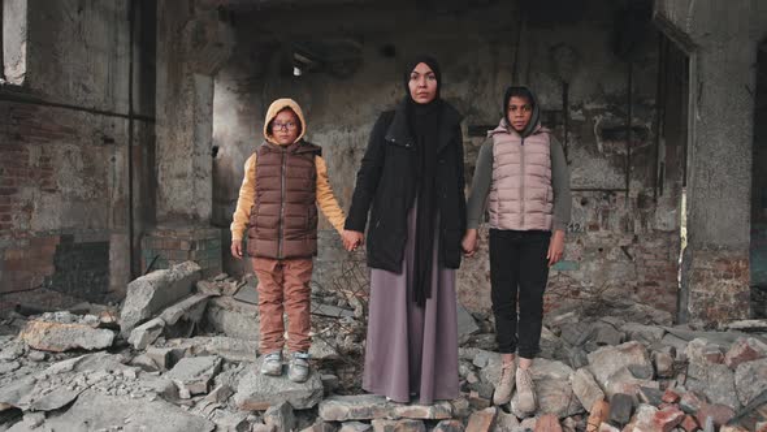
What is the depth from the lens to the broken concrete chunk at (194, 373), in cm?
372.7
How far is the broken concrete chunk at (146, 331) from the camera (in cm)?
434.8
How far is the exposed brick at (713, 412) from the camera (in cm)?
288.5
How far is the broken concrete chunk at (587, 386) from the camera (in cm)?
319.7
